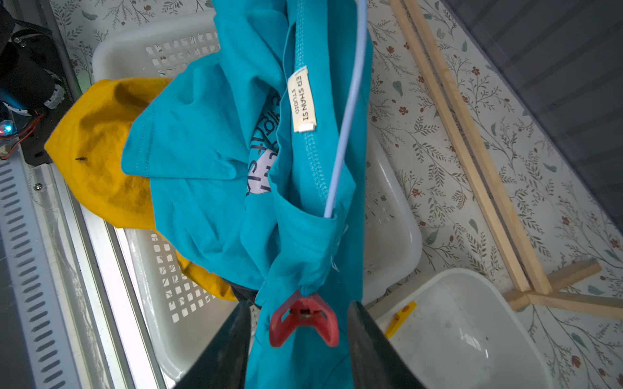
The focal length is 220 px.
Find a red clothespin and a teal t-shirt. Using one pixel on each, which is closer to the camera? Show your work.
Red clothespin: at (304, 319), depth ≈ 10.8 cm
Teal t-shirt: at (208, 134), depth ≈ 16.4 cm
Comparison: 10.8 < 16.4
Closer to the camera: red clothespin
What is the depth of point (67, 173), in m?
0.192
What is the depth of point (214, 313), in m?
0.238
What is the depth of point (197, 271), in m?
0.229
